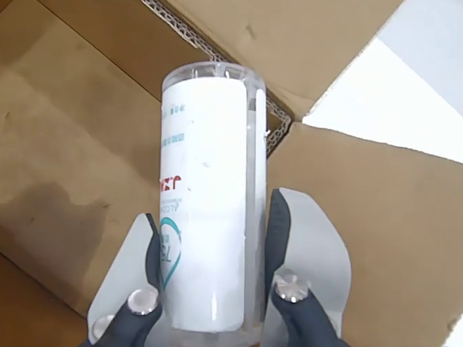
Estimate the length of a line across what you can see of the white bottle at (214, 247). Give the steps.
Actual size ≈ 3.2 cm
Opposite edges: (161, 246), (262, 248)
Apparent size = √((262 − 161)² + (248 − 246)²) = 101 px
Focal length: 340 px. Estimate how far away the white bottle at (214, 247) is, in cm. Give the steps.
Distance = focal length × actual size ÷ apparent size = 340 × 3.2 ÷ 101 = 10.8 cm
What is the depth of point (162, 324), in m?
0.093
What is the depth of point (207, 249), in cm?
10.0
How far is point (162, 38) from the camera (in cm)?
21.5
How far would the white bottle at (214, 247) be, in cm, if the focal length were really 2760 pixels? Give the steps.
Distance = focal length × actual size ÷ apparent size = 2760 × 3.2 ÷ 101 = 87.4 cm
